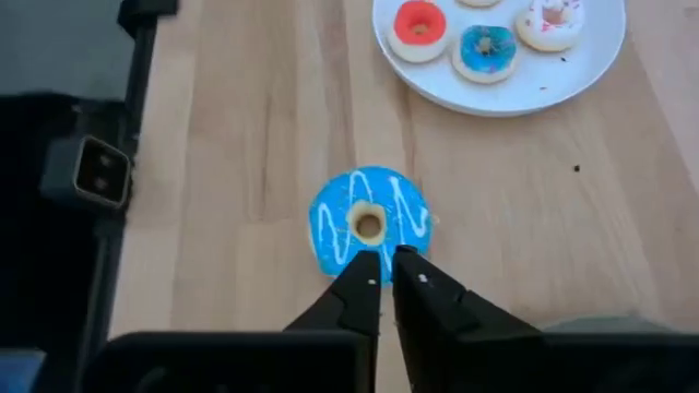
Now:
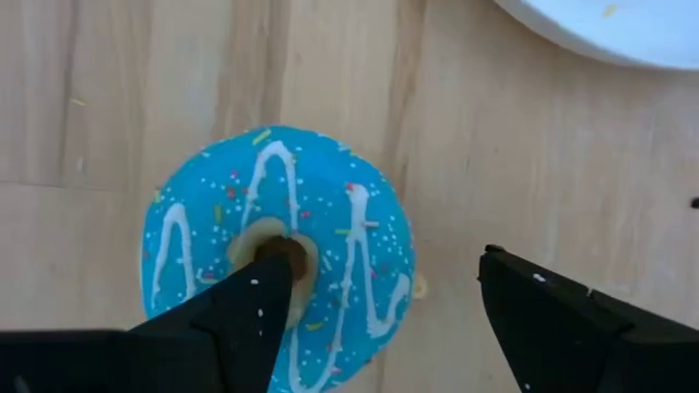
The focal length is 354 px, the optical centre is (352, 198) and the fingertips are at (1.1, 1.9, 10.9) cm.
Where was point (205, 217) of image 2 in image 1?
[335, 205]
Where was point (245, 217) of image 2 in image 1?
[351, 201]
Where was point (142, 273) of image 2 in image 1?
[312, 236]
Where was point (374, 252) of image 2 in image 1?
[406, 199]
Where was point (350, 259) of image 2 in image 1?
[398, 205]
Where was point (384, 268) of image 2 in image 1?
[413, 204]
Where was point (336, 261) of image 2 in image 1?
[392, 208]
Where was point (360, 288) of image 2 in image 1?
[406, 216]
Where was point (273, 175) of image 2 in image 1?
[358, 182]
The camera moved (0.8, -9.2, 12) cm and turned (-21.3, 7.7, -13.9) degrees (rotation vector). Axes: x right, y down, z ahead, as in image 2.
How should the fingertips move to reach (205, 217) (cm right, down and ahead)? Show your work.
Match in image 1: (335, 205)
Lens distortion: small
Without the rotation = (335, 205) rotated by (21.3, -7.7, 13.9) degrees = (300, 57)
Parallax in y = 57 - 217 = -160 px
Pixels from centre = 57 - 198 = -141 px
Depth = (focal length * move down - pixels from centre * move ahead) / parallax = (354 * (-9.2) - (-141) * 12) / (-160) = (-3256.8 - (-1692)) / (-160) = -1564.8 / (-160) = 9.8 cm
Right of the camera = (x - centre x) * depth / focal length = (205 - 352) * 9.8 / 354 = -4.1 cm
Down from the camera = (y - centre y) * depth / focal length = (217 - 198) * 9.8 / 354 = 0.5 cm
Offset = (right, down, depth) - fingertips = (-4.1, 0.5, 9.8) - (1.1, 1.9, 10.9) = (-5.2, -1.4, -1.1) cm
Between the fingers? no
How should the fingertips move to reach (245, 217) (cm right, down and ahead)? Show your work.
Match in image 1: (351, 201)
Lens distortion: small
Without the rotation = (351, 201) rotated by (21.3, -7.7, 13.9) degrees = (317, 57)
Parallax in y = 57 - 217 = -160 px
Pixels from centre = 57 - 198 = -141 px
Depth = (focal length * move down - pixels from centre * move ahead) / parallax = (354 * (-9.2) - (-141) * 12) / (-160) = (-3256.8 - (-1692)) / (-160) = -1564.8 / (-160) = 9.8 cm
Right of the camera = (x - centre x) * depth / focal length = (245 - 352) * 9.8 / 354 = -3.0 cm
Down from the camera = (y - centre y) * depth / focal length = (217 - 198) * 9.8 / 354 = 0.5 cm
Offset = (right, down, depth) - fingertips = (-3.0, 0.5, 9.8) - (1.1, 1.9, 10.9) = (-4.1, -1.4, -1.1) cm
Between the fingers? maybe
